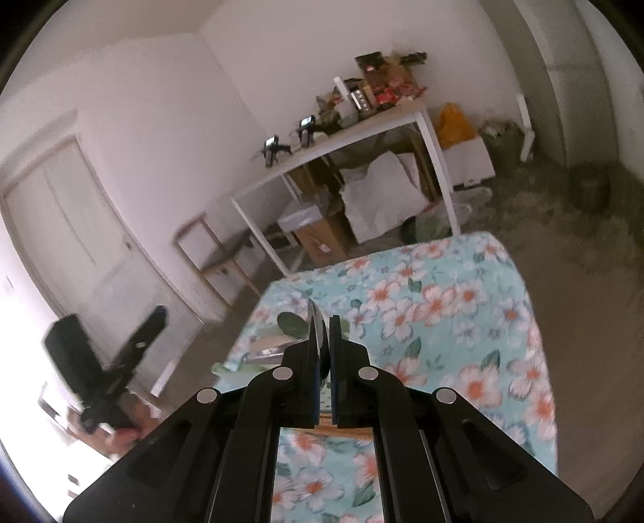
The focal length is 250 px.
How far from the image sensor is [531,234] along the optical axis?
920 mm

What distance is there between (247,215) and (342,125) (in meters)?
0.782

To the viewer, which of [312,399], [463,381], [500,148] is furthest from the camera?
[500,148]

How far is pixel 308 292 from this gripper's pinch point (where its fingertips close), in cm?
40.6

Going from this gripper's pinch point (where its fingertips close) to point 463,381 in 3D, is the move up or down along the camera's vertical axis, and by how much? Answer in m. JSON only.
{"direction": "down", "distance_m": 0.103}

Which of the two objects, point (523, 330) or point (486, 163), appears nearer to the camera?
point (523, 330)

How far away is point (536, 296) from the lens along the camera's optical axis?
70.3cm

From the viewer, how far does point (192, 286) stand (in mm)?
1742

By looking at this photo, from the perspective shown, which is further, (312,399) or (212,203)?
(212,203)

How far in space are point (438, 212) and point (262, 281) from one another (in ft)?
4.631

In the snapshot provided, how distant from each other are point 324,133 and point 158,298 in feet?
5.491

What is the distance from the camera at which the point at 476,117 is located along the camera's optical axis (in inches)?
58.89

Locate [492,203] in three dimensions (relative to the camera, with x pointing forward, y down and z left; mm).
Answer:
(1255, -375, -1008)

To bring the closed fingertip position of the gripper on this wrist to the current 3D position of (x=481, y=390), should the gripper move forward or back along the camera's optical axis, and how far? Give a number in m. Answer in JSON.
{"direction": "forward", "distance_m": 0.089}

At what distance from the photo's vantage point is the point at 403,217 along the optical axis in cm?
153.9

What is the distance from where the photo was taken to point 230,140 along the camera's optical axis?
6.855 ft

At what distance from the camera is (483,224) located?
1.165 meters

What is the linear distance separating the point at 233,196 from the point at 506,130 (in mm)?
1964

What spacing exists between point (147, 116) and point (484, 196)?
100.28 inches

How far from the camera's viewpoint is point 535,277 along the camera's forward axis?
75.9 cm

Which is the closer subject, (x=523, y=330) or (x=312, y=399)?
(x=312, y=399)

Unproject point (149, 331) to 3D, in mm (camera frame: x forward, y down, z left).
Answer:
(188, 66, 175)

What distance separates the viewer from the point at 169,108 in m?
1.522

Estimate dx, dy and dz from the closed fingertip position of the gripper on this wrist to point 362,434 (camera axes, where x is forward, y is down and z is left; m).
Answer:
(0.124, 0.175, -0.040)

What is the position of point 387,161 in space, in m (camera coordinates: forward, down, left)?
(1.467, -0.666, -0.374)

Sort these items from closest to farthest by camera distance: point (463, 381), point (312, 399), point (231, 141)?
point (312, 399) < point (463, 381) < point (231, 141)

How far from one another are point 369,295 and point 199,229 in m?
1.759
